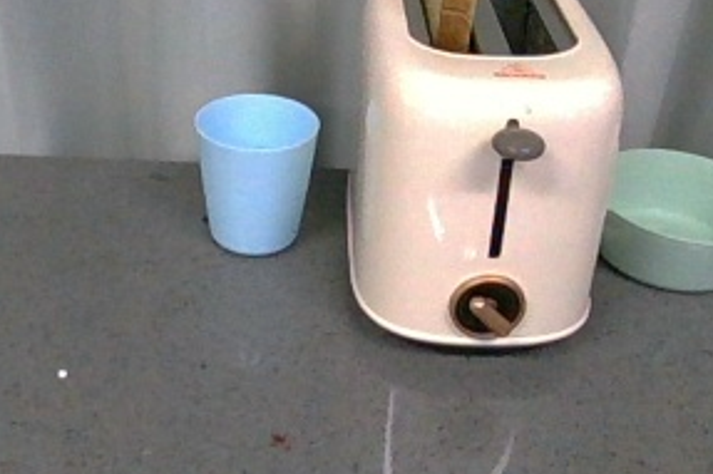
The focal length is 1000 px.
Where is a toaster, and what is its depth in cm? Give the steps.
Position in the image: (485, 145)
Endpoints: (360, 142), (615, 165)
Size in pixels = sqrt((615 - 360)**2 + (165 - 142)**2) = 256 px
Physical size ~ 13.1 cm
Depth = focal length * physical size / size in pixels = 1000 * 13.1 / 256 = 51.2 cm
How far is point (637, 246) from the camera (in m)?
0.621
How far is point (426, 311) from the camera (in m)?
0.541
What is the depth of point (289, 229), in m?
0.643
